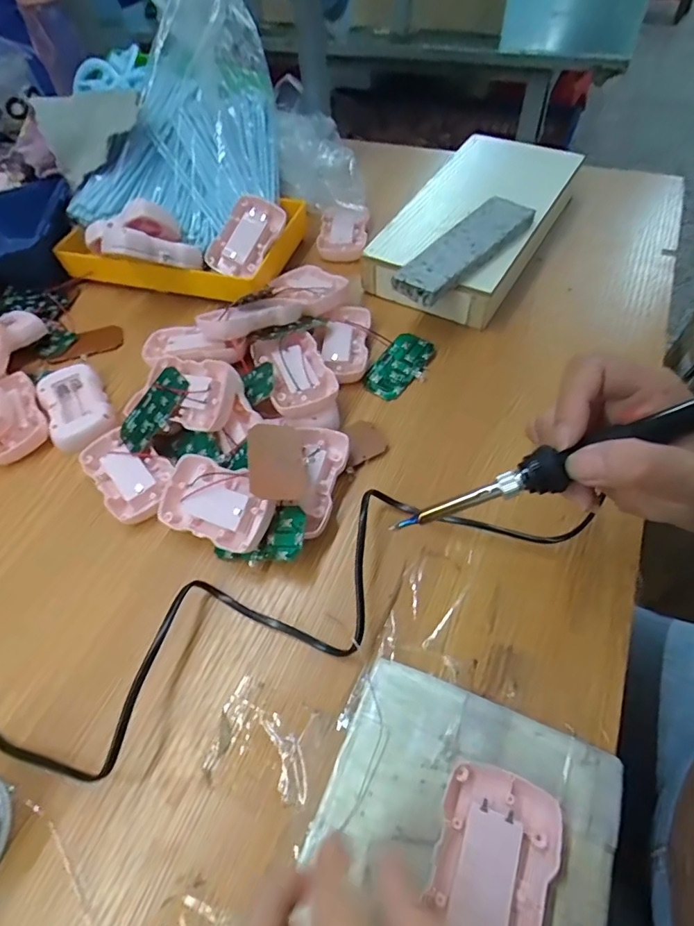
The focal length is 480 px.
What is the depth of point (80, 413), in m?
0.412
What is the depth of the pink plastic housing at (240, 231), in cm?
48.4
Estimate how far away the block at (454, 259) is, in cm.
43.9
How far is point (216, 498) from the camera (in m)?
0.331
